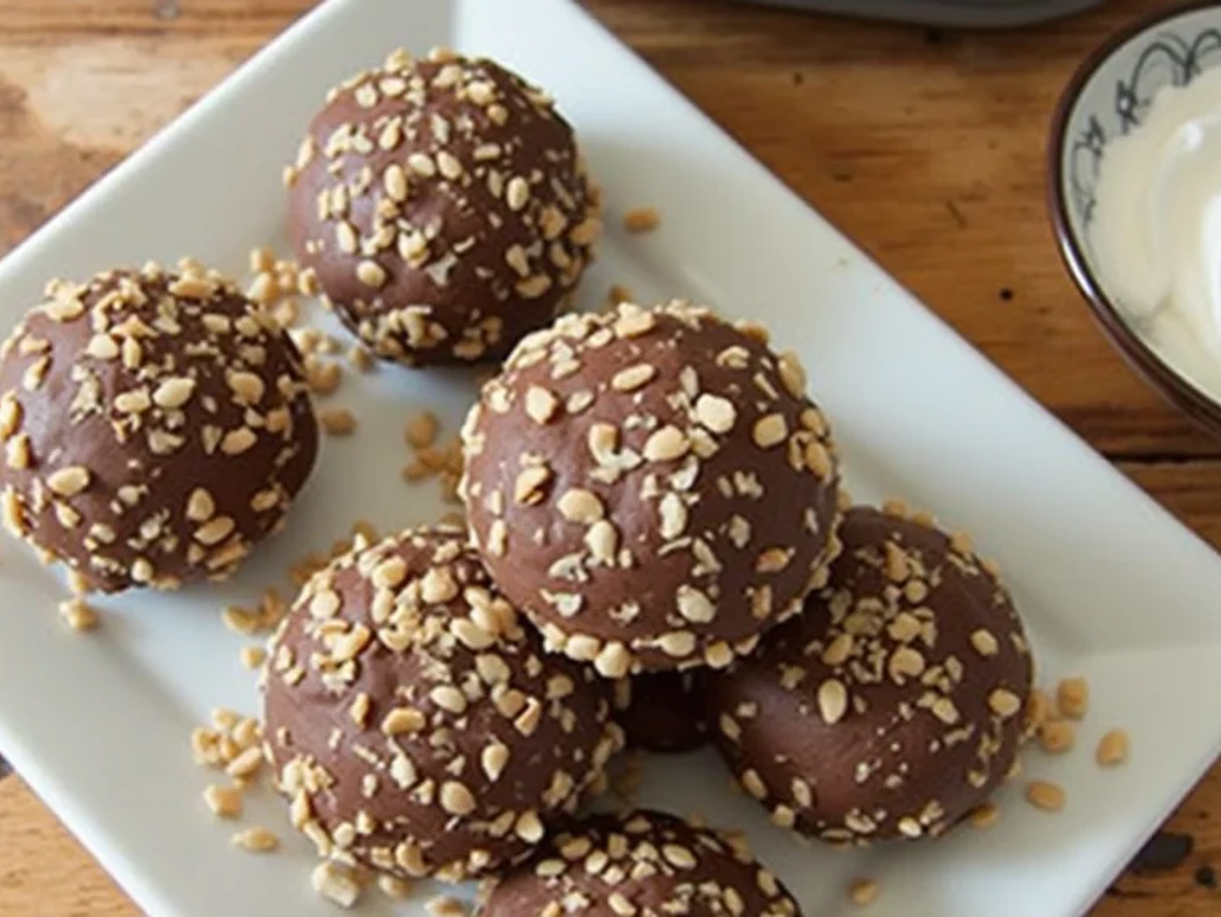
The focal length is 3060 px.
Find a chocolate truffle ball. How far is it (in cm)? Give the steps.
Position in the image: (652, 486)
Edge pixels: (484, 383), (816, 584)
Size in pixels = √((816 - 484)² + (584 - 383)²) = 388 px
Actual size ≈ 4.1 cm
Depth = focal length · actual size / size in pixels = 3060 · 4.1 / 388 = 32.3 cm
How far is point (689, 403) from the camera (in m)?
0.323
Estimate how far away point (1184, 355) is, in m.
0.373
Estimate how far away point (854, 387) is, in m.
0.375
